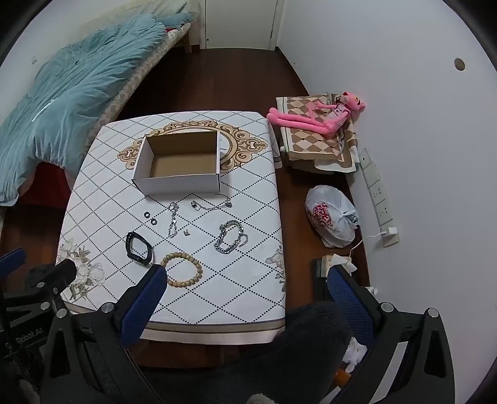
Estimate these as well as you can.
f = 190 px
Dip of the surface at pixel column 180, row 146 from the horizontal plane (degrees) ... 86
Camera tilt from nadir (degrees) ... 27
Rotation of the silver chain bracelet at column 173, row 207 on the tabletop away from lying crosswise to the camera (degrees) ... 88
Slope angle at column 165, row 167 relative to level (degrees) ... 1
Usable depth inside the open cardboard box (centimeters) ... 6.9
